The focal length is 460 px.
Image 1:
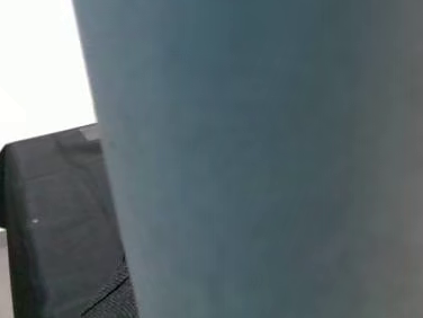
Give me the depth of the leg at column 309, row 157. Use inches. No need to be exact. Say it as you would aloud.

Two inches

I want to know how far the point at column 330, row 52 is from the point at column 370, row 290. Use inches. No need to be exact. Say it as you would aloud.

One inch

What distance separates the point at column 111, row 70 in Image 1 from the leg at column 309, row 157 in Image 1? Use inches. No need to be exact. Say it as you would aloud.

One inch

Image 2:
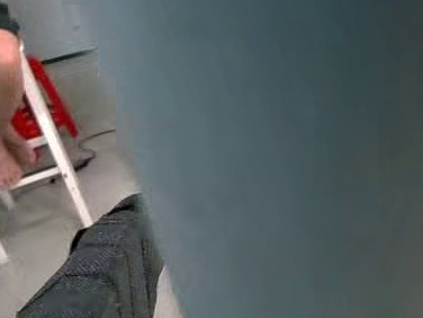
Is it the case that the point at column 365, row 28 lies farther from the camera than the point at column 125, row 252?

Nope

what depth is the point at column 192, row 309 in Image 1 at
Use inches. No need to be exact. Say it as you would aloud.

Two inches

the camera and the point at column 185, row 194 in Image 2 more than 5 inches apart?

Nope

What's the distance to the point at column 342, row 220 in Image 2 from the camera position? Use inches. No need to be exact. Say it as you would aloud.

Two inches

